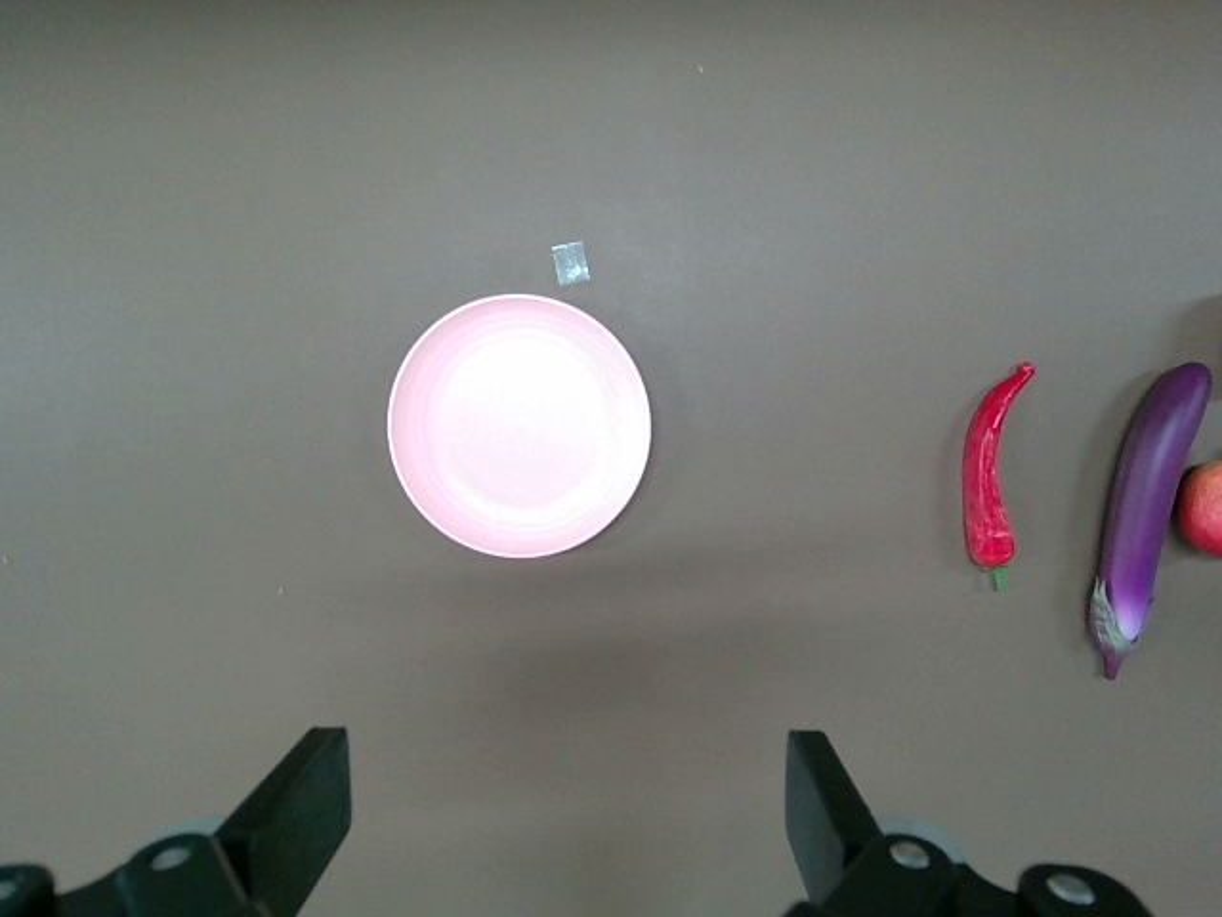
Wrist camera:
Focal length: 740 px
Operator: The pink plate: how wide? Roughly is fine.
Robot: Somewhere near 20 centimetres.
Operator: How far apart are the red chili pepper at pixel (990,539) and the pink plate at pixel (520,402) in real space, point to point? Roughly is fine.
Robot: The distance is about 37 centimetres.
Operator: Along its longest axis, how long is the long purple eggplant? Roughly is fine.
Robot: It comes to about 22 centimetres.
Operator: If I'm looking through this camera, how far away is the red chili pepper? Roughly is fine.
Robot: Approximately 56 centimetres.
